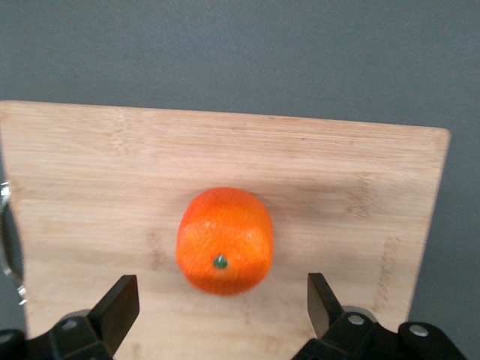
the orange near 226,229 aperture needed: 6.1 cm.
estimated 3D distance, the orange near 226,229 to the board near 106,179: 11.0 cm.
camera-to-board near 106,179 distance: 22.1 cm.
